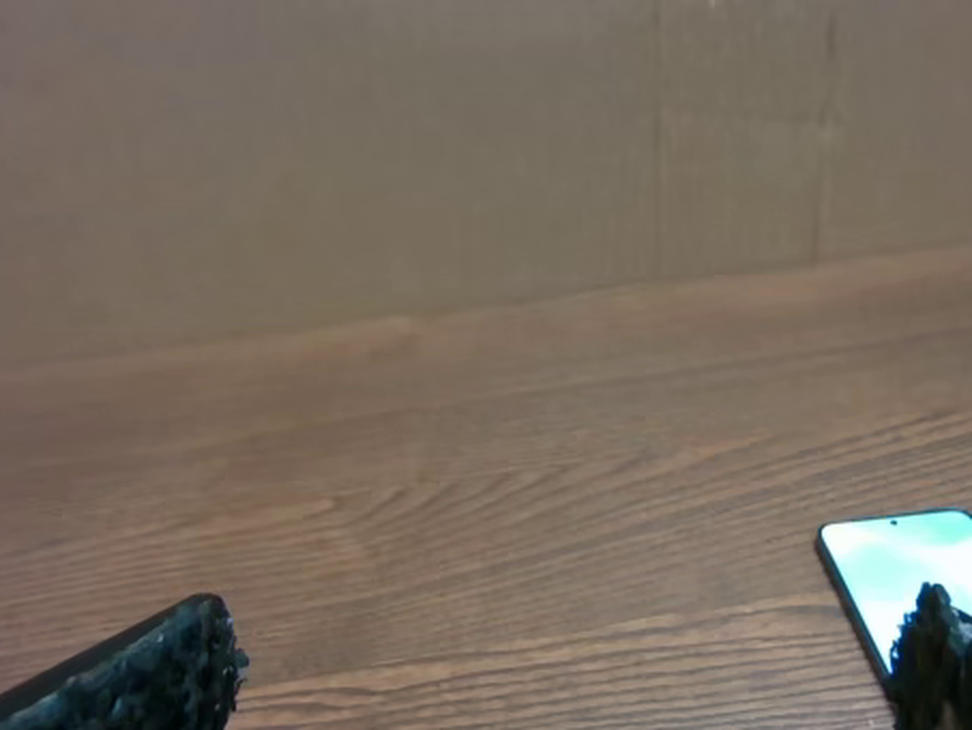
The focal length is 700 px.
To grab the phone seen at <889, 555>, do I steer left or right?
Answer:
right
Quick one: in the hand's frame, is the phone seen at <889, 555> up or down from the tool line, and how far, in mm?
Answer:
134 down
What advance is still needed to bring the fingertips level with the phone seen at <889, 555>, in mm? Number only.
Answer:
179
